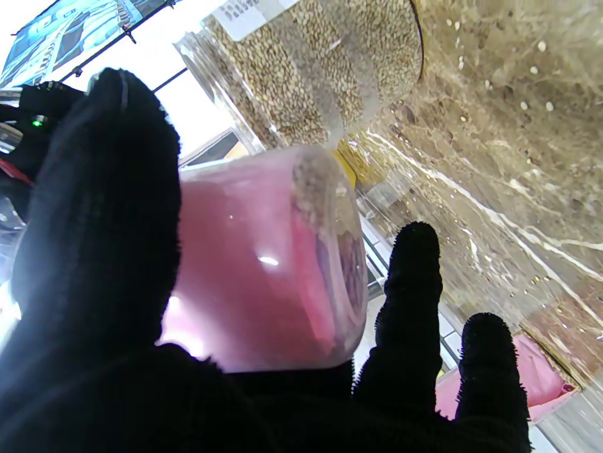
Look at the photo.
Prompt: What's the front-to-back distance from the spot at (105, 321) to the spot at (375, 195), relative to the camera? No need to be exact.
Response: 35 cm

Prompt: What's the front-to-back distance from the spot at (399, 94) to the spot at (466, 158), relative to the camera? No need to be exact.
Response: 3 cm

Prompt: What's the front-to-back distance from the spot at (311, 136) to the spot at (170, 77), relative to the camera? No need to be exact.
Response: 199 cm

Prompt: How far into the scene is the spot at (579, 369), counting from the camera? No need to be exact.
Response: 22 cm

